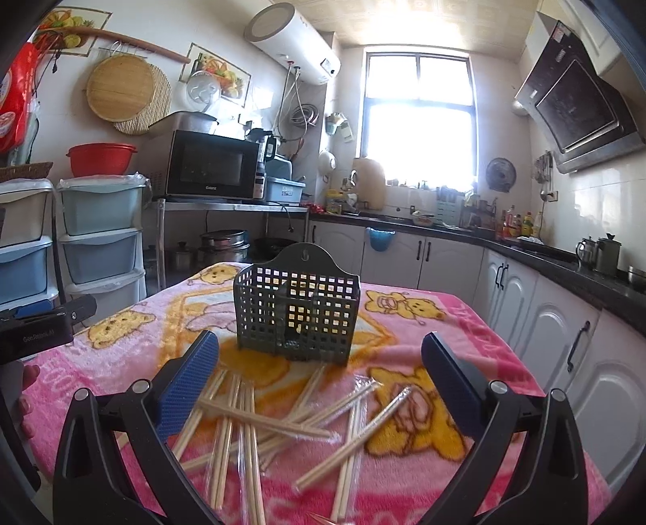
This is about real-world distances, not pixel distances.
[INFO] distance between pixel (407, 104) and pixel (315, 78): 94.1 centimetres.
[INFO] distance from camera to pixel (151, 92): 76.0 centimetres.
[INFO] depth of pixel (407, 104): 194.5 centimetres.
